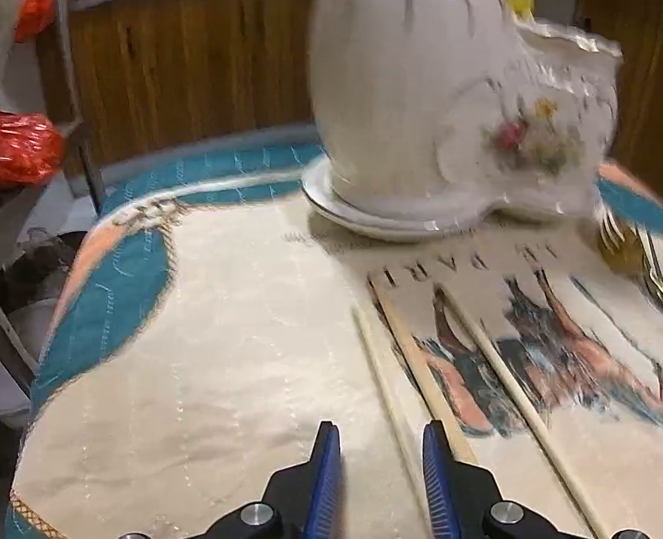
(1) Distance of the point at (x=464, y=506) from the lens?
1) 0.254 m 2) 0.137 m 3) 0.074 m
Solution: 3) 0.074 m
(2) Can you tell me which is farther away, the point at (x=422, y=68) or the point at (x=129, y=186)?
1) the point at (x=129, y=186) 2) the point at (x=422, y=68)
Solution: 1) the point at (x=129, y=186)
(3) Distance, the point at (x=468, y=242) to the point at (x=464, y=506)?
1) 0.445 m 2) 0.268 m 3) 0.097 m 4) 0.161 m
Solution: 4) 0.161 m
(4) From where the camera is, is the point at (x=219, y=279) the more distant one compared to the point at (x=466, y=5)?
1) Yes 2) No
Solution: 1) Yes
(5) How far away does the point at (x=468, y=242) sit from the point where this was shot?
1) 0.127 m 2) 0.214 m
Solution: 2) 0.214 m
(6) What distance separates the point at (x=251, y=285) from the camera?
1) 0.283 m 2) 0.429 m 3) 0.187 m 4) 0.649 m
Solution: 3) 0.187 m
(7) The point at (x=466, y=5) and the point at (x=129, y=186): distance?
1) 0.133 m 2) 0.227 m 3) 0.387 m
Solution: 2) 0.227 m
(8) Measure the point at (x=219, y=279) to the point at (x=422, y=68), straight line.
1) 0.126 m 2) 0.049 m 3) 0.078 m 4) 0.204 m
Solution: 1) 0.126 m
